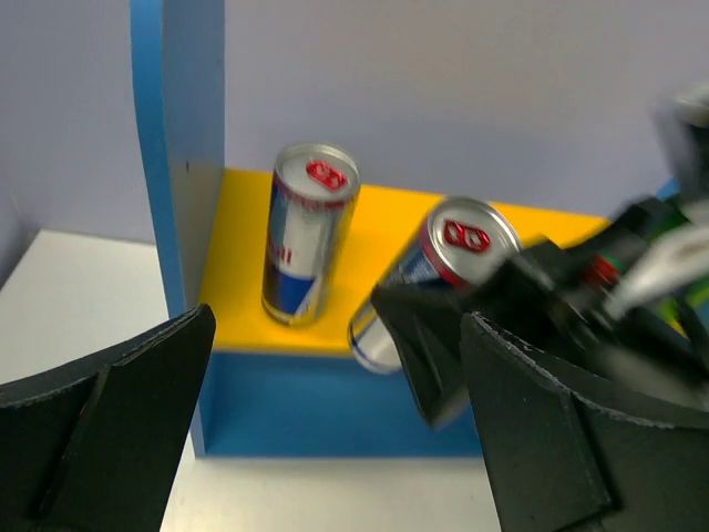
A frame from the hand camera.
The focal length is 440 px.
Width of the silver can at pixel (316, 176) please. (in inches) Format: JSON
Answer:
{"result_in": 1.9}
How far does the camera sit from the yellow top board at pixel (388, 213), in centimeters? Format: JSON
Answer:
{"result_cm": 44.4}
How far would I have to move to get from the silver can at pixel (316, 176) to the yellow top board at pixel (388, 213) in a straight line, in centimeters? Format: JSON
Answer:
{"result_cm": 20.4}
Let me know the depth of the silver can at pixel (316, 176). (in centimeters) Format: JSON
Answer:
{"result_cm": 24.9}
